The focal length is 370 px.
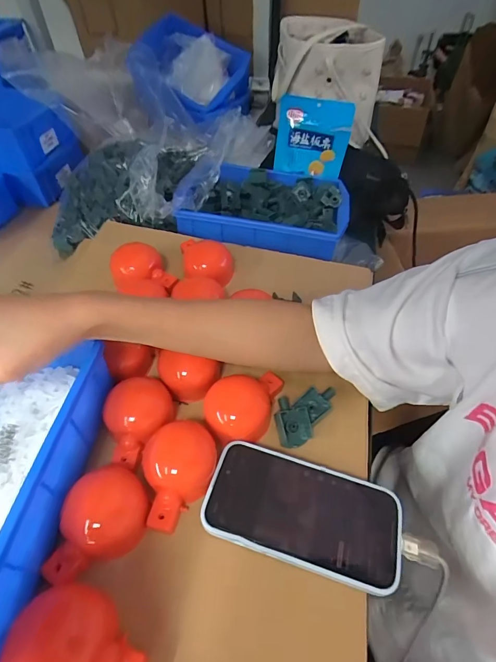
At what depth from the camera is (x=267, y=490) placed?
29.7 centimetres

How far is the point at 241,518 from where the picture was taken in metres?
0.282

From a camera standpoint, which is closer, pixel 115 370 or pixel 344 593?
pixel 344 593

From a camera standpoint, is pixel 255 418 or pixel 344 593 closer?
pixel 344 593

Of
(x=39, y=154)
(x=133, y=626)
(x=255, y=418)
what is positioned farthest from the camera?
(x=39, y=154)

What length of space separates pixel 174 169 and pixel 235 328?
0.374 m

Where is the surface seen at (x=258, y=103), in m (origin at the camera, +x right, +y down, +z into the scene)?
(0.029, -0.626, 1.010)

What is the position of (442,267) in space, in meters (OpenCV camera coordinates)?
(0.147, -0.048, 0.277)

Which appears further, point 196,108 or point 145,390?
point 196,108

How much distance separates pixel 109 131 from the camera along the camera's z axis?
706mm

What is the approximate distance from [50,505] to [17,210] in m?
0.612

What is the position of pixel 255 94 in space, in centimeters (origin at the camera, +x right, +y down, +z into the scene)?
(1.9, -63.9, 98.9)

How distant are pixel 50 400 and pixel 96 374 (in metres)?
0.046

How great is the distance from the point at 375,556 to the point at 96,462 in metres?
0.238

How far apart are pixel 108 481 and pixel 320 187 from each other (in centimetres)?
49.2

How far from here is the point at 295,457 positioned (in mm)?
314

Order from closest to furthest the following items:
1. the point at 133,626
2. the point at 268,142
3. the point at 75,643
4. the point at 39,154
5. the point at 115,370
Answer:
the point at 75,643 → the point at 133,626 → the point at 115,370 → the point at 39,154 → the point at 268,142

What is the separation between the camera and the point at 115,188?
53.7cm

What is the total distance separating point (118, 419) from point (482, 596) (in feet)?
1.031

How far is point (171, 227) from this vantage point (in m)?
0.535

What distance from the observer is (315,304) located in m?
0.334

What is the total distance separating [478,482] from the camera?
0.843 ft

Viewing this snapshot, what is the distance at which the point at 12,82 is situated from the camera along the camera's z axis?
26.47 inches
